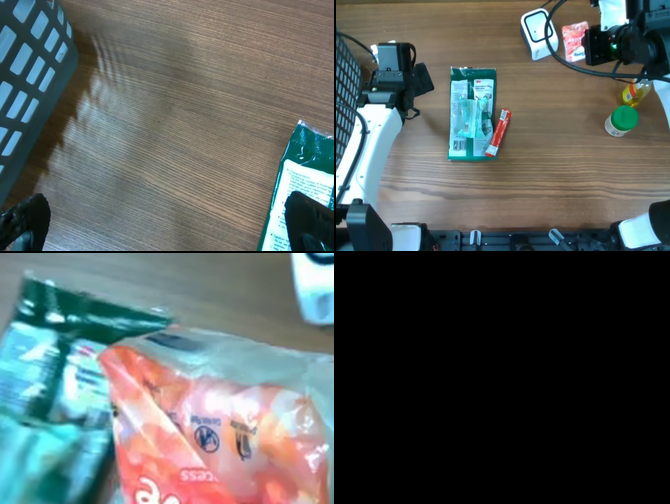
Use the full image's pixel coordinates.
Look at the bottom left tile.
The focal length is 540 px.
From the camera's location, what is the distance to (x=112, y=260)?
1.657 ft

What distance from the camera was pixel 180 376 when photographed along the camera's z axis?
0.338 ft

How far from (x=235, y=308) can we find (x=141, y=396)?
35.3cm

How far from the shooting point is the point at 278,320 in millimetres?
435

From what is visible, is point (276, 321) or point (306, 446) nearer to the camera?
point (306, 446)

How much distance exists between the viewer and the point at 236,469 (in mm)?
94

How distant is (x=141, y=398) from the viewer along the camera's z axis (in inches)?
4.30

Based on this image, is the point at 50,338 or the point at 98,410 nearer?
the point at 98,410

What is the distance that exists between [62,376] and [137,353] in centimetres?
37.5

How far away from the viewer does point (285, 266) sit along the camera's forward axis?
444 millimetres

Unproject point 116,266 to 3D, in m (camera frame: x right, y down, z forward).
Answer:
(-0.041, -0.099, 0.501)

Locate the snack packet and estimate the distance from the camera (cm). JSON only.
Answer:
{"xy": [225, 498], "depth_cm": 9.8}

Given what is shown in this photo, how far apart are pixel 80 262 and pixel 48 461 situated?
0.183 meters

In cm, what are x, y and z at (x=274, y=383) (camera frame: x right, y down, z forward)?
(1.9, 0.1, 9.3)

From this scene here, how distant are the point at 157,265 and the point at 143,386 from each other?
392mm

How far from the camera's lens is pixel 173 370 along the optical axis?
0.105m

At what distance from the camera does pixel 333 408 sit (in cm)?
8.5
